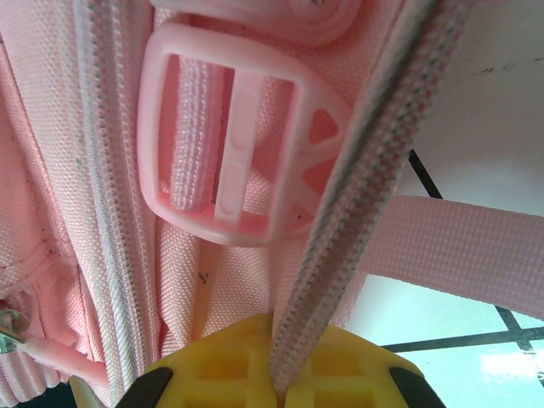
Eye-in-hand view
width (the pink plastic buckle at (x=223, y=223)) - 4.3 cm.
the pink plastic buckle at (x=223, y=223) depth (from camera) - 8.0 cm.
